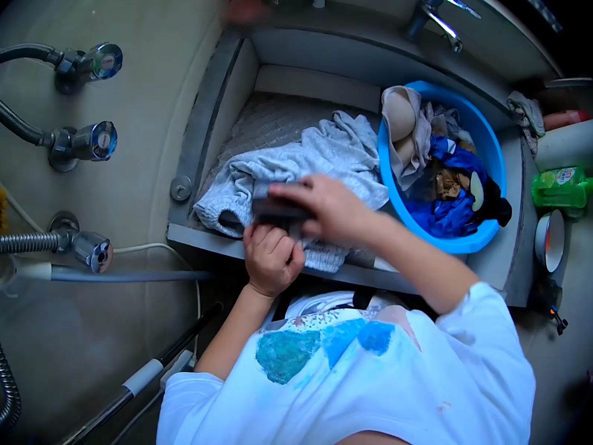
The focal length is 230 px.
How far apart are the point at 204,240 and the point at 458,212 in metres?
0.53

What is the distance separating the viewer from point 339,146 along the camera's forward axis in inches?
17.30

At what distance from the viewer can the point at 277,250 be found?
1.021 ft

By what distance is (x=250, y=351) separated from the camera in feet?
0.76

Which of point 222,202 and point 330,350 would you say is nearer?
point 330,350

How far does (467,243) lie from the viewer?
1.341 ft

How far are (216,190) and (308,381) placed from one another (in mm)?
341

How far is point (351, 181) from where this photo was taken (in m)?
0.38

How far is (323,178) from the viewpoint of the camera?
0.33m

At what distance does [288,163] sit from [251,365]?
0.29 meters

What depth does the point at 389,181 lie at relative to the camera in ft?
1.31

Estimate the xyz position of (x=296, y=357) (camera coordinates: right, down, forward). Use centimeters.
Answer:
(0.3, 14.5, 21.6)

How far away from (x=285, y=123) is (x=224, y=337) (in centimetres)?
45.1

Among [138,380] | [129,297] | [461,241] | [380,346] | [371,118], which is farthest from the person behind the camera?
[371,118]

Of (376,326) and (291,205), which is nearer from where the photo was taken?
(376,326)

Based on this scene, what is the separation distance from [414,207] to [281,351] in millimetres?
375

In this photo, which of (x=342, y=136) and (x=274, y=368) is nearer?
(x=274, y=368)

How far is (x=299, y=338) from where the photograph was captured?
24.3 centimetres

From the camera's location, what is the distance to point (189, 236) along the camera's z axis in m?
0.38

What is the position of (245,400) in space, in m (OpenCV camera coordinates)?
(-0.045, 0.170, 0.165)

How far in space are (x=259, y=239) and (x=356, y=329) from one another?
181mm

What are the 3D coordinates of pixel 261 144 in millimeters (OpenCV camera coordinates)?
(-72, -164, 457)

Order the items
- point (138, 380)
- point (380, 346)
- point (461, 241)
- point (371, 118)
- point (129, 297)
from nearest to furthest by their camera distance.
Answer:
1. point (380, 346)
2. point (138, 380)
3. point (129, 297)
4. point (461, 241)
5. point (371, 118)
